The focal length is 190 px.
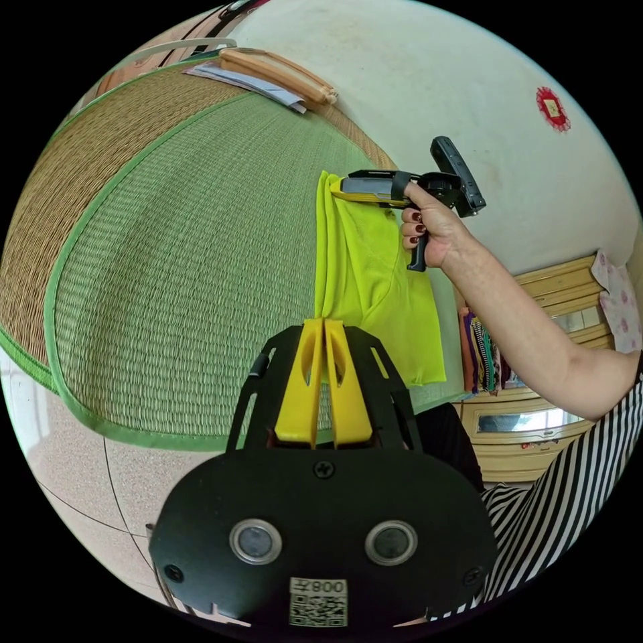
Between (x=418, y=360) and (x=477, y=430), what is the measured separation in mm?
2401

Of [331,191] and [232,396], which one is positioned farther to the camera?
[331,191]

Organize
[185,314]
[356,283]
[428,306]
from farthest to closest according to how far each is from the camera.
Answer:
[428,306], [356,283], [185,314]

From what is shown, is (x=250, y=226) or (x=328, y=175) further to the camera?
(x=328, y=175)

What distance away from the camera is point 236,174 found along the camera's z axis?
0.23 m

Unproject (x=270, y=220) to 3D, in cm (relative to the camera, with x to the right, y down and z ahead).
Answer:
(-8.7, -17.0, 26.7)

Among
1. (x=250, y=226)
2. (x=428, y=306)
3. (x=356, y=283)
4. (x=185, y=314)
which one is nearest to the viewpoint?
(x=185, y=314)

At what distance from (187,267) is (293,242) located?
6.69 inches

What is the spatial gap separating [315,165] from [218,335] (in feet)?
1.56

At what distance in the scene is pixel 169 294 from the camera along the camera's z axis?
157 millimetres

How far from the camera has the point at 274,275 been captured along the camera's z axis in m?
0.26

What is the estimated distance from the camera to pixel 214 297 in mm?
192

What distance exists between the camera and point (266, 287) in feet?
0.79

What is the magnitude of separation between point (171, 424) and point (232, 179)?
34.4 centimetres

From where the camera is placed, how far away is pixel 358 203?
39.1cm

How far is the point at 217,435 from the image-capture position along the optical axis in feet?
0.53

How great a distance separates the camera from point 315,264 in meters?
0.31

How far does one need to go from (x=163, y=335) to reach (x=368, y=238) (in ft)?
1.33

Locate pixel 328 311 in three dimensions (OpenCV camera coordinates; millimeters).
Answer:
(4, -23, 282)

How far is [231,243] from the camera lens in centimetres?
21.6

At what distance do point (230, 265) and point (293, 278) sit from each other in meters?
0.10

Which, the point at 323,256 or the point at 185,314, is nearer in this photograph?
the point at 185,314

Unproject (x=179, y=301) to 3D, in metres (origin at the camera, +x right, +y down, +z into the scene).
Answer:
(-0.155, -0.026, 0.163)
